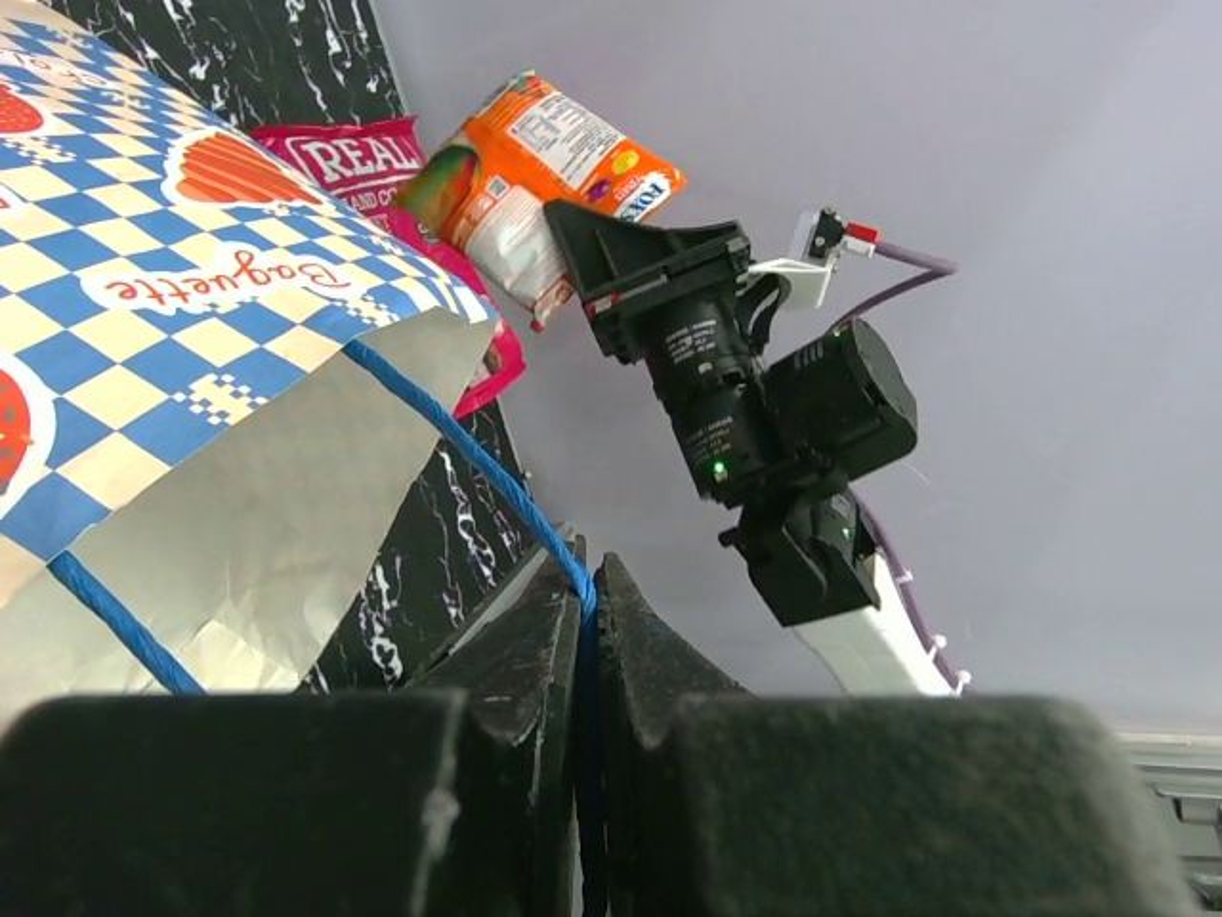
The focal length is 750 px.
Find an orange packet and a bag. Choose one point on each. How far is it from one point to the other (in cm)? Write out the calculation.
Orange packet: at (531, 148), depth ≈ 46.8 cm
Bag: at (363, 163), depth ≈ 57.5 cm
Difference across the image ≈ 14.3 cm
Depth difference = 57.5 - 46.8 = 10.7 cm
Straight-line distance = √(difference across the image² + depth difference²) = √(14.3² + 10.7²) = 17.9 cm
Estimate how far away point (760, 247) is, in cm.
67.9
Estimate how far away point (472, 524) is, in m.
0.72
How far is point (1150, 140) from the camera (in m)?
0.54
